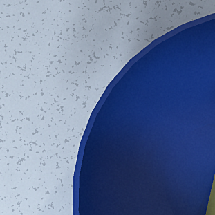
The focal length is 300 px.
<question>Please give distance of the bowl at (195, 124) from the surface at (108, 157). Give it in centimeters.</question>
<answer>roughly 6.8 centimeters</answer>
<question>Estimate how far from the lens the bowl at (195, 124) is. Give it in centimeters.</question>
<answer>roughly 20.7 centimeters</answer>
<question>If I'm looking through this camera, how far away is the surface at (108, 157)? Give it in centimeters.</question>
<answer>roughly 17.9 centimeters</answer>
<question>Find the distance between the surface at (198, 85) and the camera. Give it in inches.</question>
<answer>roughly 7.8 inches</answer>
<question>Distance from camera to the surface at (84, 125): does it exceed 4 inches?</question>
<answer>yes</answer>
